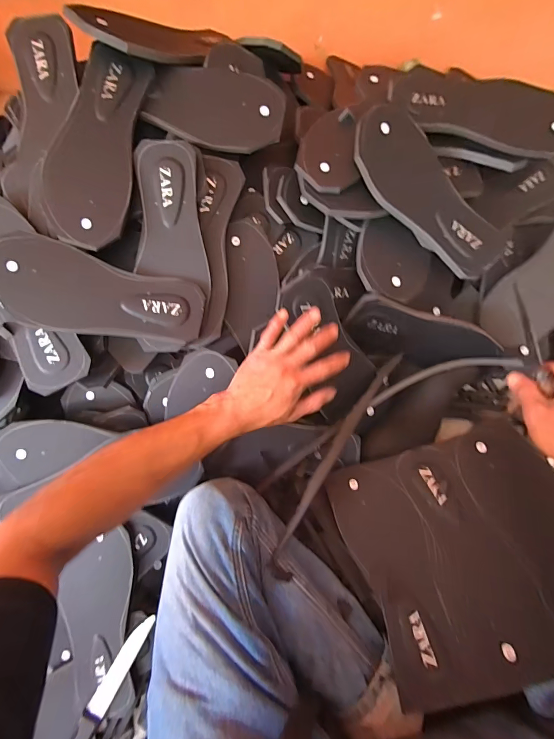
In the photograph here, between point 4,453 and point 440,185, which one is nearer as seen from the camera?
point 4,453

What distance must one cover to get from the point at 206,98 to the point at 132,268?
0.793 ft

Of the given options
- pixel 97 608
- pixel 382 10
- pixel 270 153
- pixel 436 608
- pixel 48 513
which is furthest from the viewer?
pixel 382 10

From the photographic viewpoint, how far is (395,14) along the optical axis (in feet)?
2.079

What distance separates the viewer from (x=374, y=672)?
0.408 meters

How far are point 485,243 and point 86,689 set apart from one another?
0.791 m

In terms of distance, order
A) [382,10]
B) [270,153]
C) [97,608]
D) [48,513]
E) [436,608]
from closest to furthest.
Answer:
[48,513], [436,608], [97,608], [270,153], [382,10]

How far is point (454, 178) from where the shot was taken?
0.491 m

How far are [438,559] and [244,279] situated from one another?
0.438m

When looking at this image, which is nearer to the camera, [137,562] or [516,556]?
[516,556]

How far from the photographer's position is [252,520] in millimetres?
415

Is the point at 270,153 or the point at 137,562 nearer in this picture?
the point at 137,562

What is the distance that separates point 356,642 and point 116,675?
1.020ft

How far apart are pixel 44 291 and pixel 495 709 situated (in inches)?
27.14

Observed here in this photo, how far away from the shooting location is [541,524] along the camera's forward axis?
409 millimetres

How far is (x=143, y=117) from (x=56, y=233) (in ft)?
0.613

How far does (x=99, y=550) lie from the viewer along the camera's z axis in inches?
16.70

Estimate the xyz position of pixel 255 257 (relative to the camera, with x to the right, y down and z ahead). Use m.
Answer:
(-0.033, -0.159, 0.482)

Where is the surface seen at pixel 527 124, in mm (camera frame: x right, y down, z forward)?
(343, -337, 488)

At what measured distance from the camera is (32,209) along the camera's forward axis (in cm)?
40.0

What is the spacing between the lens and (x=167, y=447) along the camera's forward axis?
0.338 m

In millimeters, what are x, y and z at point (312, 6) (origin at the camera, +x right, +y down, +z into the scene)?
(60, -653, 625)

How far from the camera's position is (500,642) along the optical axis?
362 mm
